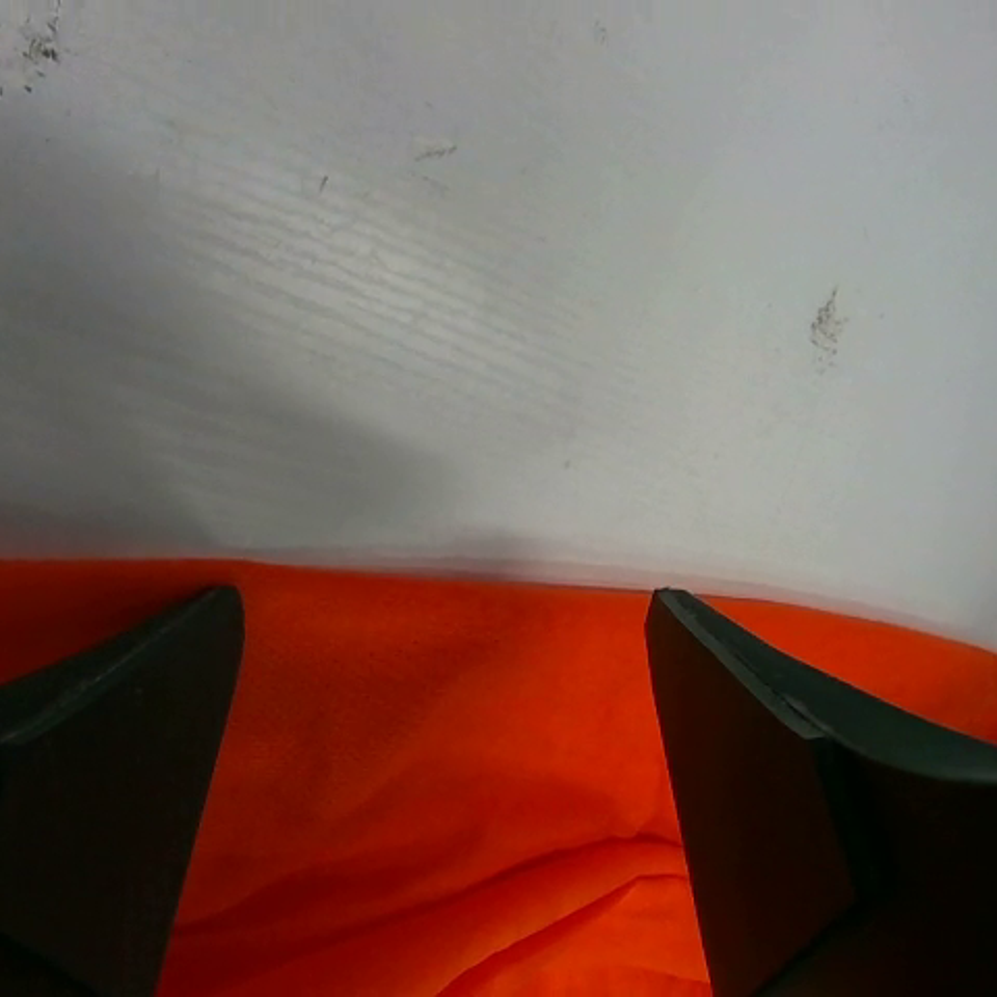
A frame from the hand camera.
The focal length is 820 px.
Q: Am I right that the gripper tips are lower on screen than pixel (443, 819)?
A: No.
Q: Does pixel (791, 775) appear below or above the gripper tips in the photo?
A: Pixel (791, 775) appears below the gripper tips in the photo.
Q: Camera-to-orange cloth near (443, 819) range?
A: Depth: 197 millimeters.
